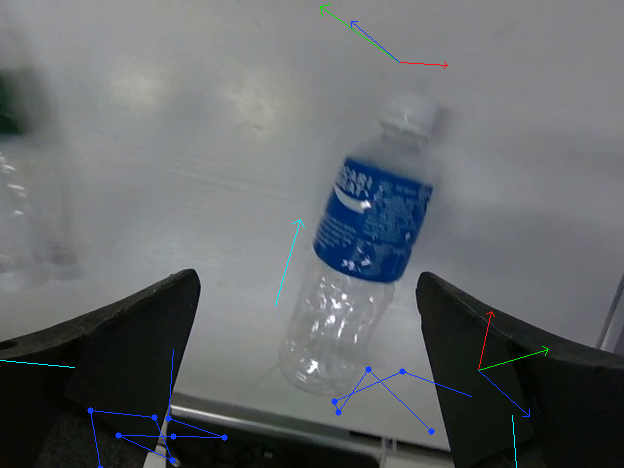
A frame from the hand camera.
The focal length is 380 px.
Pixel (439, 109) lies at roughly 27 cm from the camera.
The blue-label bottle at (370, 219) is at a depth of 23 cm.
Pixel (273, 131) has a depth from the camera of 29 cm.
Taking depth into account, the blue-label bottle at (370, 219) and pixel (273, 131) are 11 cm apart.
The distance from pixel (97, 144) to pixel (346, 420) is 32 cm.
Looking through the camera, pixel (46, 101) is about 30 cm away.
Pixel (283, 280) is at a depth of 31 cm.
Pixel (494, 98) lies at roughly 26 cm from the camera.
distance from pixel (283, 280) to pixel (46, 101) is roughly 24 cm
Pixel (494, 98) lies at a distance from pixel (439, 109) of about 4 cm.
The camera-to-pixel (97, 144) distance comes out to 31 cm.
